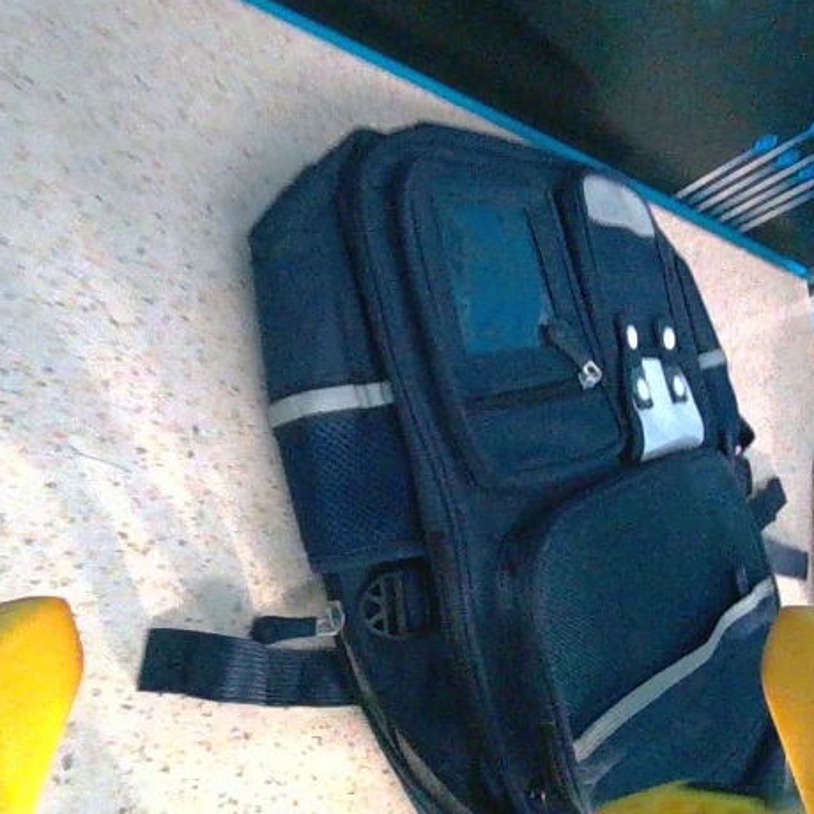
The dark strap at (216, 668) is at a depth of 11 inches.
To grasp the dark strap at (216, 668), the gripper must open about 1 inch.
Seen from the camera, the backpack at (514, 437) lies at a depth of 13 inches.
